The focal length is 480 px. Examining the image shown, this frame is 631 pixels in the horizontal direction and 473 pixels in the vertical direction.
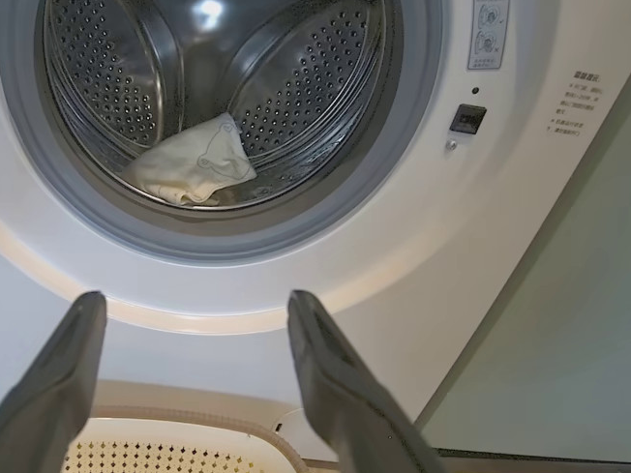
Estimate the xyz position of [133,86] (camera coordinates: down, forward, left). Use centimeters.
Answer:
(-23.1, 68.8, 27.5)

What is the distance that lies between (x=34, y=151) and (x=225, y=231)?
18.3 centimetres

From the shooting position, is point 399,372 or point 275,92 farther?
point 275,92

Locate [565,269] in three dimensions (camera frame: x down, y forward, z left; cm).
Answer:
(3.0, 49.0, -22.1)

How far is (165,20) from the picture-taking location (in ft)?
2.155

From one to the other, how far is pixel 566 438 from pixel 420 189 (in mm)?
427

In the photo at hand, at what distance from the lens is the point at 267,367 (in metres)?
0.511

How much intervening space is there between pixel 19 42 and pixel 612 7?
1.329 feet

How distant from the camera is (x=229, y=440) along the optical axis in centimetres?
49.8

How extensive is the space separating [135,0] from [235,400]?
0.555 meters

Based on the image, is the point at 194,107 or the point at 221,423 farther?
the point at 194,107

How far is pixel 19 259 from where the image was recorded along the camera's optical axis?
15.36 inches

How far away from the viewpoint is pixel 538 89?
1.257 ft

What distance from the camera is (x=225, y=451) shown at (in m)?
0.504

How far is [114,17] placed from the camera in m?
0.631

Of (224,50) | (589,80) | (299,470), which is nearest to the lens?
(589,80)

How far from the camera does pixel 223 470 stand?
0.518 m

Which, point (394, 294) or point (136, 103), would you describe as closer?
point (394, 294)

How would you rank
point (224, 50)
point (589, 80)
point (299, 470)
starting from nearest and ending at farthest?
point (589, 80), point (299, 470), point (224, 50)

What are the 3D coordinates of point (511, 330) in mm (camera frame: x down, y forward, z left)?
(94, 527, -189)

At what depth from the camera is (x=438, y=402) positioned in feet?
1.914

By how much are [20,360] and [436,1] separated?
19.88 inches

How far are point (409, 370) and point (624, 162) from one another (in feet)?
0.886
